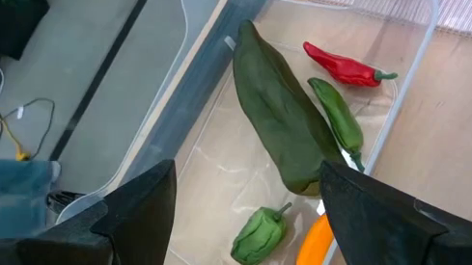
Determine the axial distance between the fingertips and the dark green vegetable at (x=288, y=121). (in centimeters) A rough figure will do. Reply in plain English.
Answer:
The fingertips would draw level with the dark green vegetable at (x=288, y=121) after a forward move of 7 centimeters.
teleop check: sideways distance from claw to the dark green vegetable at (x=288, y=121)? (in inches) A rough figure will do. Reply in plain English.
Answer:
The sideways correction needed to align the end effector with the dark green vegetable at (x=288, y=121) is 1 inch to the right.
